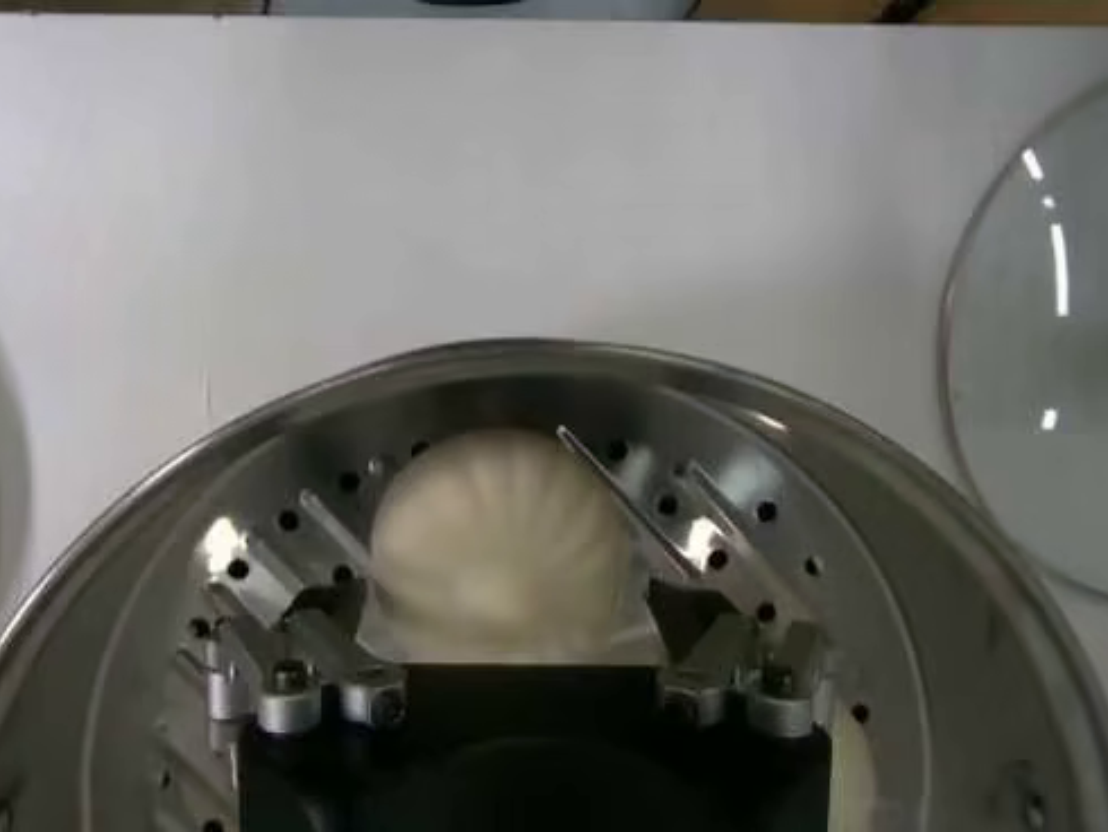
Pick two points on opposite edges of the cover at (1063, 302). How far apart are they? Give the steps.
Actual span ≈ 24.8 cm
Endpoints: (1063, 109), (1063, 579)
Span in pixels = 579 - 109 = 470 px
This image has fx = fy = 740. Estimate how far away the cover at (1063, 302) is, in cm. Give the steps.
Depth = focal length · actual span / span in pixels = 740 · 24.8 / 470 = 39.0 cm
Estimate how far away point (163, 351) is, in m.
0.372
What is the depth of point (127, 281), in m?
0.369
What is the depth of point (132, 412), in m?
0.374
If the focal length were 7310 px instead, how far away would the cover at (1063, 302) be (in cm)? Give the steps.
Depth = focal length · actual span / span in pixels = 7310 · 24.8 / 470 = 385.7 cm
